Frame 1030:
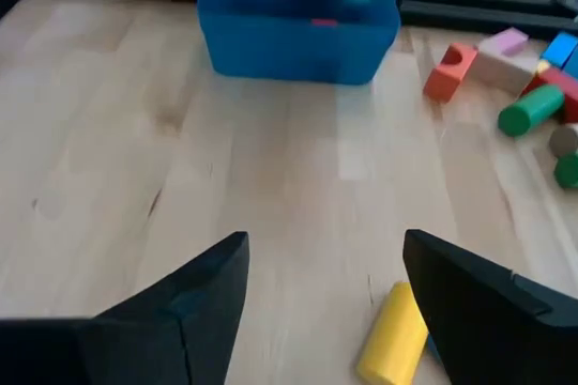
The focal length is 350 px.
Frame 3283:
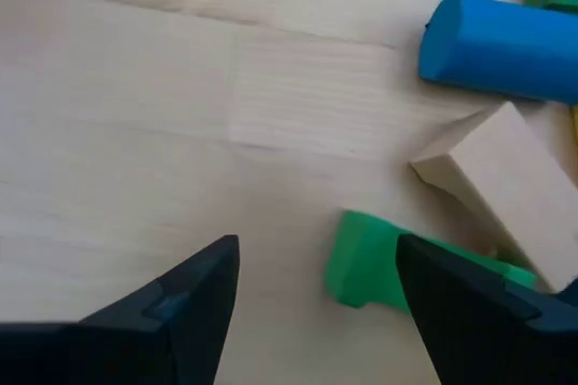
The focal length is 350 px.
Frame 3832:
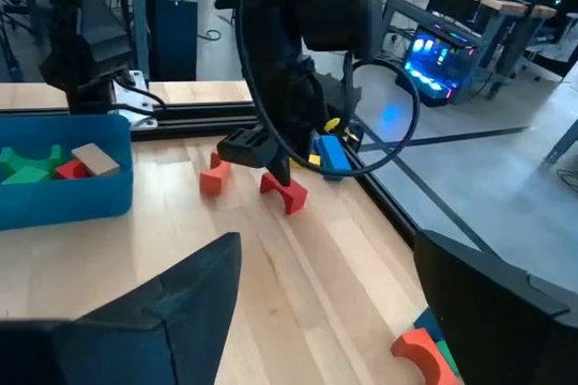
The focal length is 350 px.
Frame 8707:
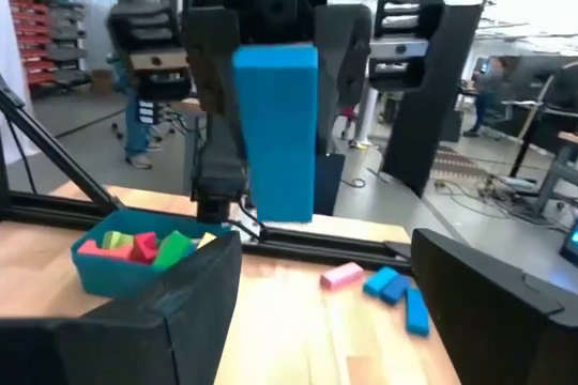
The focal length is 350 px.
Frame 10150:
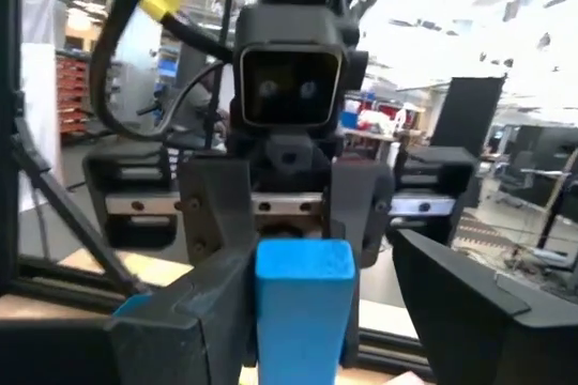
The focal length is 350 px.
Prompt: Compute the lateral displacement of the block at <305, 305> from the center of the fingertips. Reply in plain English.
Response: 0.6 centimetres to the left, approximately.

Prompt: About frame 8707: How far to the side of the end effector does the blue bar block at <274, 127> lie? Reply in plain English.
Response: I'd say 1.7 centimetres to the left.

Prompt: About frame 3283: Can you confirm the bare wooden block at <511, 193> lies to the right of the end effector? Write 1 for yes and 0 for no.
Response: 1

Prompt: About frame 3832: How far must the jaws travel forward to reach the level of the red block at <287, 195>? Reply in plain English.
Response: Estimated 33.2 centimetres.

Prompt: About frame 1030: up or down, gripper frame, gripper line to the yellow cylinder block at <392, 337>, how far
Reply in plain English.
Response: Just 9.3 centimetres down.

